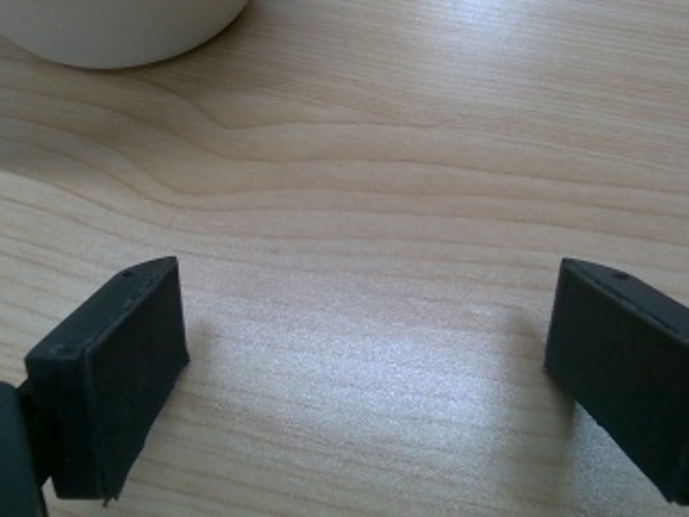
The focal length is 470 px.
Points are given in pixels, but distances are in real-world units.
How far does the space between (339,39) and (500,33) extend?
2.10 inches

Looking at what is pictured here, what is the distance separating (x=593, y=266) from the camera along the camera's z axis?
8.5 cm

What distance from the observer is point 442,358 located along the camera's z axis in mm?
104

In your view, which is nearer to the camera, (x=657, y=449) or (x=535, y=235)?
(x=657, y=449)

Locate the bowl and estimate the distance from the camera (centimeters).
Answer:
(113,24), 12.0 centimeters

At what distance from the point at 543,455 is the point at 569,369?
0.071 ft

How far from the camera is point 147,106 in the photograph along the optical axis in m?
0.14

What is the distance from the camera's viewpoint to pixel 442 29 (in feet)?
0.51

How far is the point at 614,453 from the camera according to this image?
0.10 m

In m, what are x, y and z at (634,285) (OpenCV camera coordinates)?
(0.047, 0.004, 0.078)

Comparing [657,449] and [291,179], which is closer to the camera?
[657,449]

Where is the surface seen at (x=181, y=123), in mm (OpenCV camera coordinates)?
(-47, -39, 133)

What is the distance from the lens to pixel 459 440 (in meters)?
0.10

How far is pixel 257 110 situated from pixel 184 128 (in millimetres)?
22

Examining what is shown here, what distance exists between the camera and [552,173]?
129 millimetres

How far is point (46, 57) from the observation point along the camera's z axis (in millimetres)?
136

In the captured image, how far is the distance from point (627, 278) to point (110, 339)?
0.08 m

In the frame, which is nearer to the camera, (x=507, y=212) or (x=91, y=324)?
(x=91, y=324)
